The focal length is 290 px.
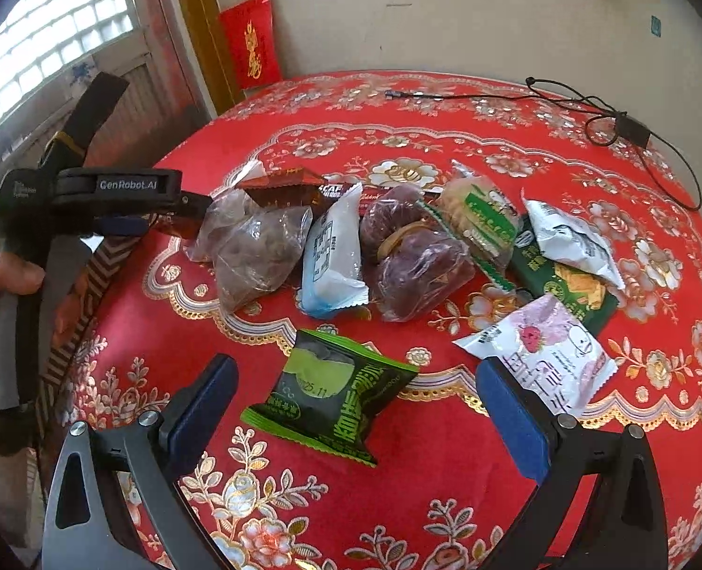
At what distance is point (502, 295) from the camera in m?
0.154

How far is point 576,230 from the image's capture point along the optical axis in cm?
13.4

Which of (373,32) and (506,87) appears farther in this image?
(373,32)

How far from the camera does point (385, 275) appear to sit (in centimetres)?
14.7

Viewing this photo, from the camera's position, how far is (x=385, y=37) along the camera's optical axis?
0.433m

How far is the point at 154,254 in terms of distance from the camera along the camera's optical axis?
226mm

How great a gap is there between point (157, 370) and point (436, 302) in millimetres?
179

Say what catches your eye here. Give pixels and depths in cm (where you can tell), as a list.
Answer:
- white pouch (566,237): 13.0 cm
- green biscuit pack (557,280): 14.0 cm
- black cable (614,123)

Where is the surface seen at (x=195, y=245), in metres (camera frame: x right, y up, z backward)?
(-0.122, 0.030, -0.202)

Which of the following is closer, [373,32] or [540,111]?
[540,111]

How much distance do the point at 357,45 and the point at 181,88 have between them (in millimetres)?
448

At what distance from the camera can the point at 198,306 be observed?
18.1 cm

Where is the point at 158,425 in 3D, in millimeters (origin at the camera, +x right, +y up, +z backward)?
(-55, -40, -62)

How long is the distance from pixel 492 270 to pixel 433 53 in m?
0.558

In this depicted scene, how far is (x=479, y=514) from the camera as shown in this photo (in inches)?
3.52

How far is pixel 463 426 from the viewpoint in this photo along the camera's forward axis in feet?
0.383

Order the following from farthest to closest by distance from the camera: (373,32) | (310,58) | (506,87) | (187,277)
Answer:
1. (310,58)
2. (373,32)
3. (506,87)
4. (187,277)

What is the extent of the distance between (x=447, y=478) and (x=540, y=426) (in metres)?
0.063
